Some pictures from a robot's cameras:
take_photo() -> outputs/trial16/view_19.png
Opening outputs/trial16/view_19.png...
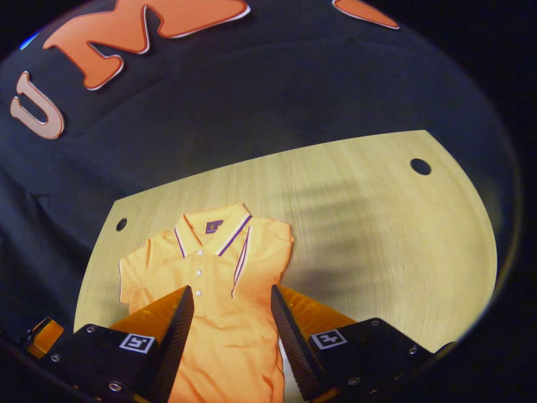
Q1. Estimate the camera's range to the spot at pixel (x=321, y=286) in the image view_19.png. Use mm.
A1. 255 mm.

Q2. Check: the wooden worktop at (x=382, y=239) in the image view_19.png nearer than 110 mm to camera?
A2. No.

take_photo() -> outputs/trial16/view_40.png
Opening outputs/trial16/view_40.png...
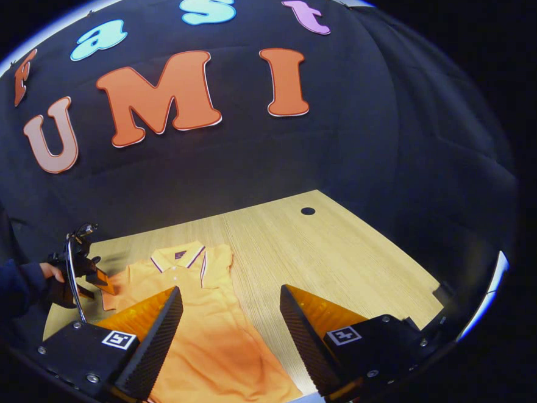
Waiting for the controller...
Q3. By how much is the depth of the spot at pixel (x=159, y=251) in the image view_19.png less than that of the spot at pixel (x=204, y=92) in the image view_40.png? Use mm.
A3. 107 mm.

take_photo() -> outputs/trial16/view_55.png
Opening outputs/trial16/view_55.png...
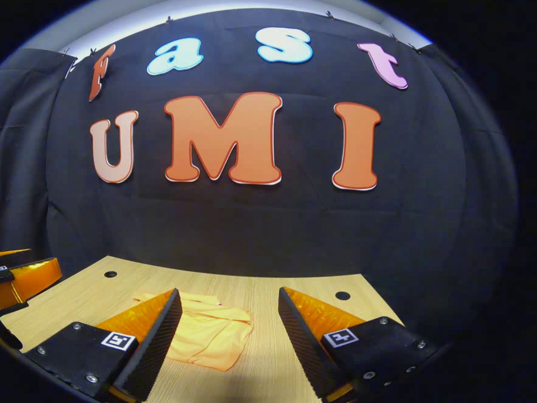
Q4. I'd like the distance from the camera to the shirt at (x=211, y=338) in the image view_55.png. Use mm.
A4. 314 mm.

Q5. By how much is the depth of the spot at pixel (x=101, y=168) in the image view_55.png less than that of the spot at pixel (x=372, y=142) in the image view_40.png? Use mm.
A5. 238 mm.

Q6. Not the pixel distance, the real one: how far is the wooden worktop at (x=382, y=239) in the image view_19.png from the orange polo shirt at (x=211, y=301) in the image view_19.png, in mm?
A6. 296 mm.

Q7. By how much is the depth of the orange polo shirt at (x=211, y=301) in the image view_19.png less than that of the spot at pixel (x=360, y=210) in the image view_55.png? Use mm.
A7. 317 mm.

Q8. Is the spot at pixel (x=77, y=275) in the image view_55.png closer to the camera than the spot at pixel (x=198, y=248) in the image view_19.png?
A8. No.

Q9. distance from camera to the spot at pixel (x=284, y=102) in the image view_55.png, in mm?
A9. 499 mm.

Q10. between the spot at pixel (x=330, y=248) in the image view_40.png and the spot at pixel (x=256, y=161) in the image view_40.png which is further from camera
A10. The spot at pixel (x=256, y=161) in the image view_40.png.

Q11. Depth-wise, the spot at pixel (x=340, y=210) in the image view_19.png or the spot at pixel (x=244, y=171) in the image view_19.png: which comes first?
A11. The spot at pixel (x=340, y=210) in the image view_19.png.

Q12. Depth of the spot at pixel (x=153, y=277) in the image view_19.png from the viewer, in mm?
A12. 318 mm.

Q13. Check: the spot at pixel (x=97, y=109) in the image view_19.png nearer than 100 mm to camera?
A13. No.

